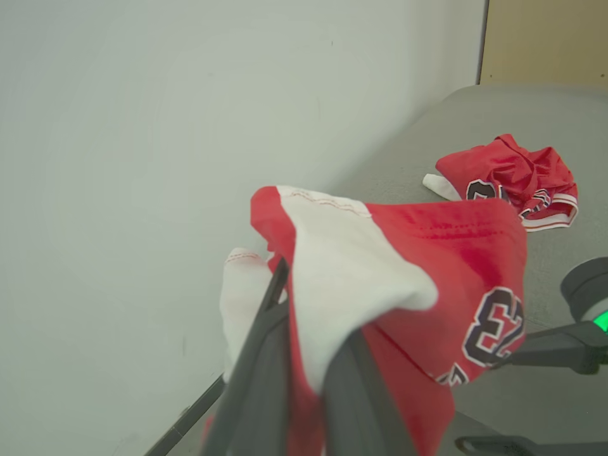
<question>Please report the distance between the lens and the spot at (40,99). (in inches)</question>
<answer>approximately 12.7 in</answer>
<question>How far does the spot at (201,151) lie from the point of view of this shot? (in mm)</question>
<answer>approximately 491 mm</answer>
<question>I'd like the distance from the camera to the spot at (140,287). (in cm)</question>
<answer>approximately 47.3 cm</answer>
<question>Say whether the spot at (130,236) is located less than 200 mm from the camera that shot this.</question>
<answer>no</answer>
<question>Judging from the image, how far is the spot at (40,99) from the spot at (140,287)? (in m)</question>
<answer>approximately 0.277 m</answer>
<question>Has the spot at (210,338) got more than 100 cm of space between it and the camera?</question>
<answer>no</answer>
